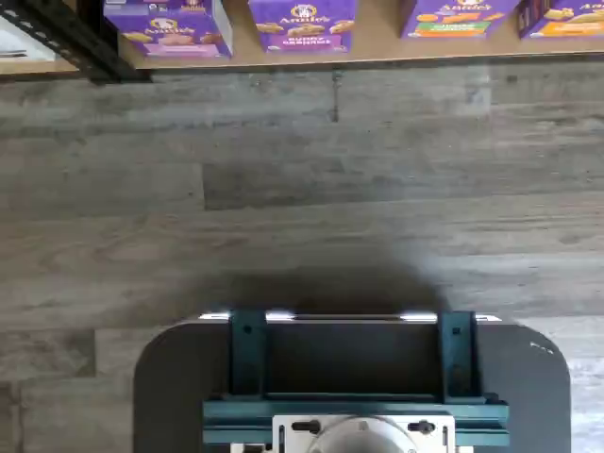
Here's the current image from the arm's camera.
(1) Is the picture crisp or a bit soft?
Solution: A bit soft and grainy
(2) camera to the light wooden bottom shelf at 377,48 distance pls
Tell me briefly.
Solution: Roughly 91.8cm.
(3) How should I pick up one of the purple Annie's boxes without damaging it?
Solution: Hold it gently by its sides so the thin cardboard doesn't get crushed.
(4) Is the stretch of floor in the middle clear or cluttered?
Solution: Clear
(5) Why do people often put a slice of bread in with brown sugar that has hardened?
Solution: The sugar takes up moisture from the bread and softens again.
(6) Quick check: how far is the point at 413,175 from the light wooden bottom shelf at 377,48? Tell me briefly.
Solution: About 21.8cm apart.
